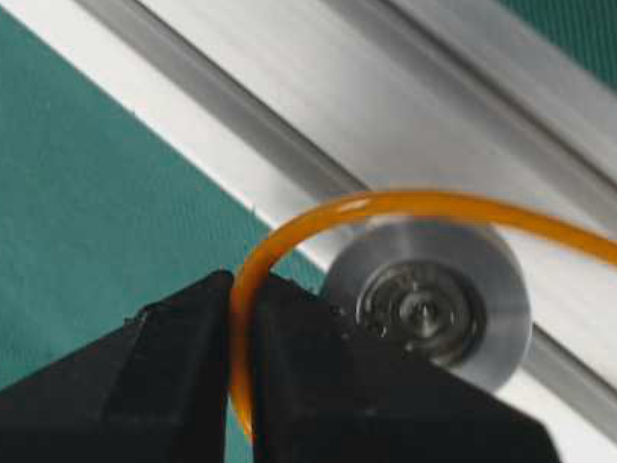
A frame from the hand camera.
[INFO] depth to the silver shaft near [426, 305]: 15cm.
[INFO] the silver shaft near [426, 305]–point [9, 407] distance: 8cm.
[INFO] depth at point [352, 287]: 15cm.
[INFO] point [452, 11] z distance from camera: 18cm.
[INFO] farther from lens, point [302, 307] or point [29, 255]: Point [29, 255].
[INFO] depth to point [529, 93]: 18cm.
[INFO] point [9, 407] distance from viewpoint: 9cm.
